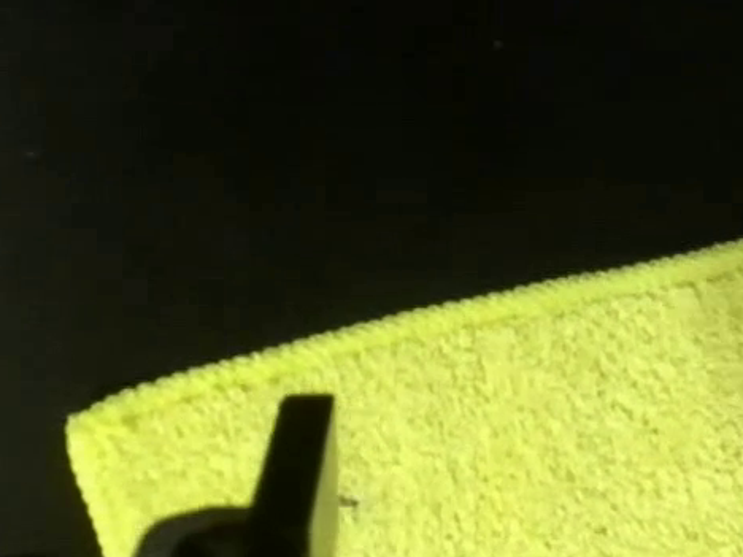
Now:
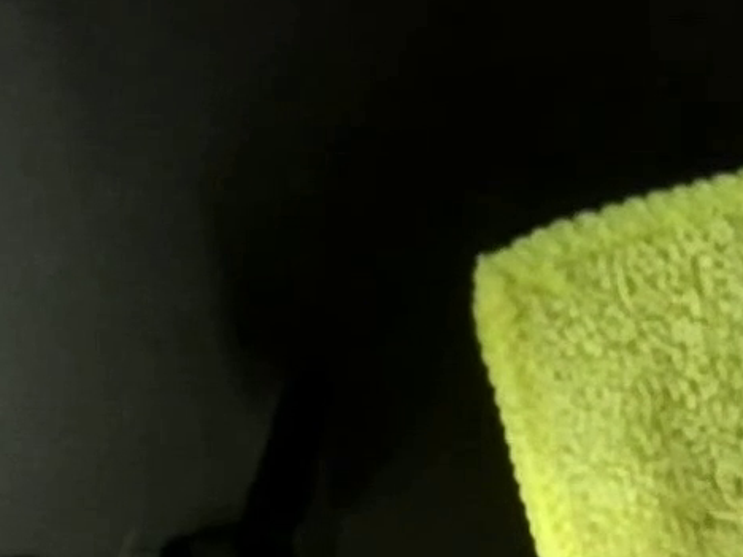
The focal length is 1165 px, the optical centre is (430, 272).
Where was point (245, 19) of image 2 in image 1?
out of view
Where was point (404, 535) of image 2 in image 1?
out of view
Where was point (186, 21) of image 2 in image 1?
out of view
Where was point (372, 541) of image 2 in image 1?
out of view
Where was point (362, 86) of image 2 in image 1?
out of view
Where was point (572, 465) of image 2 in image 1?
out of view
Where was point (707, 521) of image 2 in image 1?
out of view
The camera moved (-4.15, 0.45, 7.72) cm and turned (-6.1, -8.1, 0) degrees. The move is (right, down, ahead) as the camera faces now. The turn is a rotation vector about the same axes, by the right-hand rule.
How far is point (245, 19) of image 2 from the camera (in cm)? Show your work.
Match in image 1: out of view, so can't triangulate
Depth ≈ 13.8 cm
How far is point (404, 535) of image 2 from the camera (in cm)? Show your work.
Match in image 1: out of view, so can't triangulate
Depth ≈ 17.0 cm
